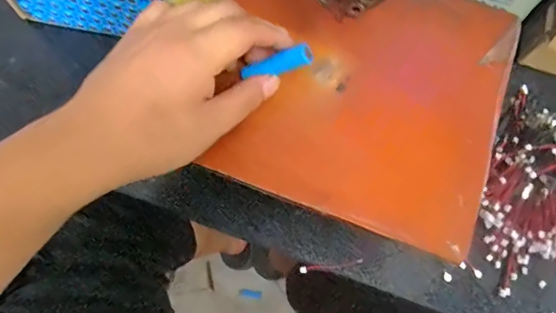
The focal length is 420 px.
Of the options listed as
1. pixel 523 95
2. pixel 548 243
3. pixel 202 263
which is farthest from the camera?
pixel 202 263

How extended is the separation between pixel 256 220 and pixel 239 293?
70.7 centimetres

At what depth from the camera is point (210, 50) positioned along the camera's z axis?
0.233 metres

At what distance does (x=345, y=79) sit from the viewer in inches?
11.86

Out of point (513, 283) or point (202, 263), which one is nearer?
point (513, 283)

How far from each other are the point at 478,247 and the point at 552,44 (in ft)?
0.659

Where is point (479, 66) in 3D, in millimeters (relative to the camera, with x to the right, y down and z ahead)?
(148, -66, 306)

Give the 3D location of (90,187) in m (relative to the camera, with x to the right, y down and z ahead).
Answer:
(-0.111, 0.019, 0.249)

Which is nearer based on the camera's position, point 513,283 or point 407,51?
point 407,51

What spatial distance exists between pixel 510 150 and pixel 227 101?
0.289 metres

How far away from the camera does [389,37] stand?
30.9 cm

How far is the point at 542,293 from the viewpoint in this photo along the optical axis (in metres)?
0.358

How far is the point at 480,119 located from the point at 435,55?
57mm

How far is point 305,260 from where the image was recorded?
1.213 feet

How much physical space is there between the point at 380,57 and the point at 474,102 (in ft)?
0.245

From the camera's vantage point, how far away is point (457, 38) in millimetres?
312

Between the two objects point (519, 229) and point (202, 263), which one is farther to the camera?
point (202, 263)

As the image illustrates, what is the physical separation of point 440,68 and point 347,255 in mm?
175

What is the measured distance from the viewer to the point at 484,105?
0.297m

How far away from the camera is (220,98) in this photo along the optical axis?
9.88 inches

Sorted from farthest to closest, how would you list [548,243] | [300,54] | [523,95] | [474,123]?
[523,95]
[548,243]
[474,123]
[300,54]

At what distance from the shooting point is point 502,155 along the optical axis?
392mm

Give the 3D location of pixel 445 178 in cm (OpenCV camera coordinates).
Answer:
(11.4, 1.5, 28.4)
